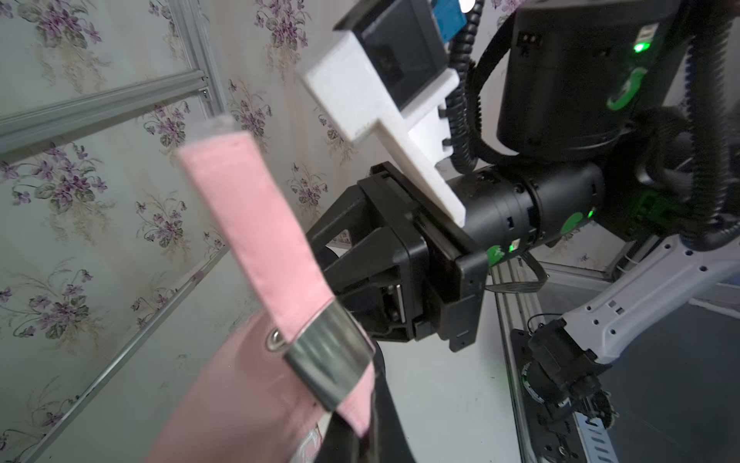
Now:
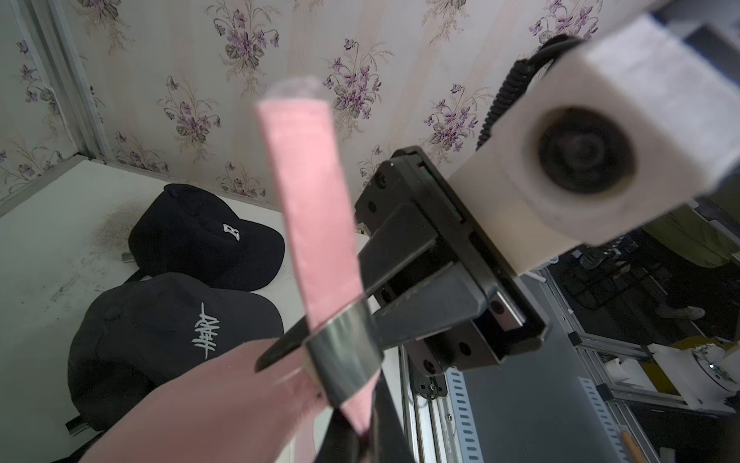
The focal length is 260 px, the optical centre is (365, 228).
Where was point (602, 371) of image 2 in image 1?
out of view
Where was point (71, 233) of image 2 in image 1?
[239, 283]
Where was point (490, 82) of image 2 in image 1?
hidden
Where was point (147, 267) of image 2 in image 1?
hidden
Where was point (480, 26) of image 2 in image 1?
hidden
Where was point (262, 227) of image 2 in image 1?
hidden
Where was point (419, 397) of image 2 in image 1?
[543, 460]
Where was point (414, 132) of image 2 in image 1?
hidden
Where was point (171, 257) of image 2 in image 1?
hidden
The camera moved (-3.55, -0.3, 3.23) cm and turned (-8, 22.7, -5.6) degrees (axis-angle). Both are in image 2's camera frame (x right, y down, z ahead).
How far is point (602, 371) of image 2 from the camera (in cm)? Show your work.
Match in image 1: out of view, so can't triangulate
Depth ≈ 66.8 cm
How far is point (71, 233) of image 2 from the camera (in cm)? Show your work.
Match in image 1: (239, 283)
Lens distortion: small
Without the rotation = (239, 283) rotated by (8, -22.7, 5.6) degrees = (70, 235)
Shift in y = 235 - 233 = 2 px, too small to triangulate
Depth ≈ 44.6 cm
